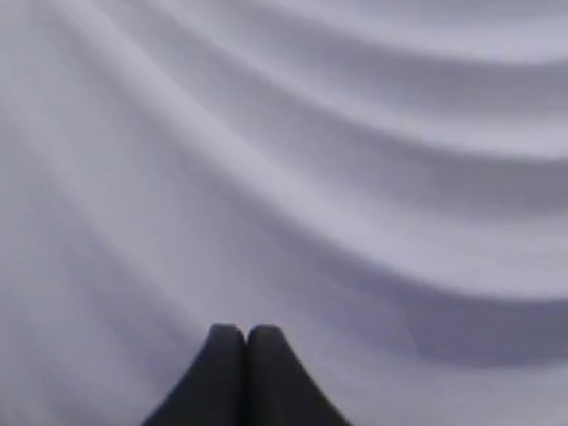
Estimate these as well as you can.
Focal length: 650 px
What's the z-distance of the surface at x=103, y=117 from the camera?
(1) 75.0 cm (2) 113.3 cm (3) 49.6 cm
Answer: 2
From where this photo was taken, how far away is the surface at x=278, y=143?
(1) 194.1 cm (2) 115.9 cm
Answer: 2
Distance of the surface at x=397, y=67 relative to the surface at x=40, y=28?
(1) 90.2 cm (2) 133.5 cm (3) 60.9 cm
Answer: 3
